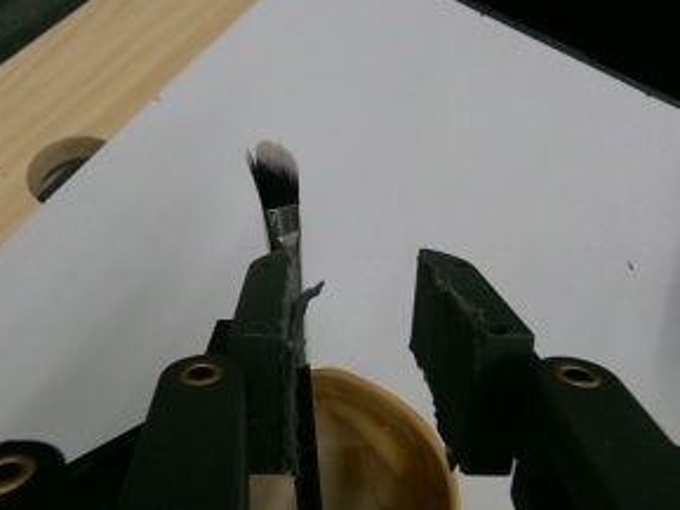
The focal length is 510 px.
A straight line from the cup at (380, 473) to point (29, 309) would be 15.6 centimetres long.
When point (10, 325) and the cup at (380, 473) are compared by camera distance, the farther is point (10, 325).
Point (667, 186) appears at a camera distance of 31.6 centimetres.
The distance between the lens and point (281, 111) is 28.4 centimetres.
